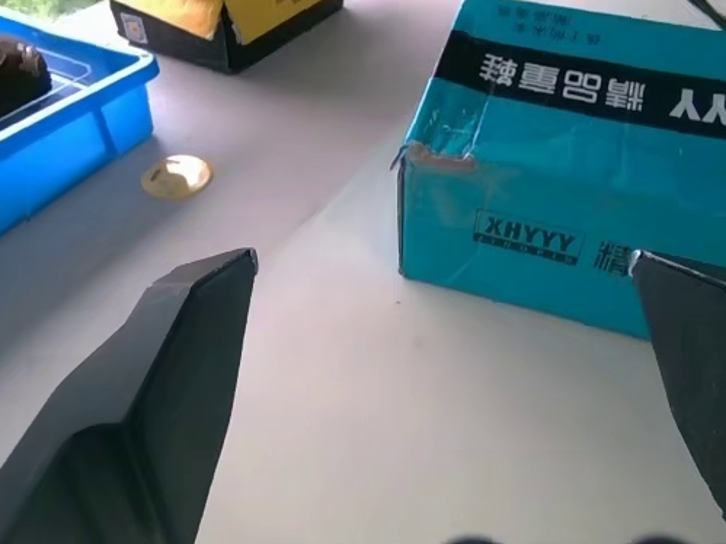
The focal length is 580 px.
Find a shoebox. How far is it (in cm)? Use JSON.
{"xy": [645, 182], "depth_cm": 24.2}
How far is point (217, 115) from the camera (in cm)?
41.8
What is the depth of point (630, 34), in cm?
29.5
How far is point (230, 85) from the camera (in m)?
0.448
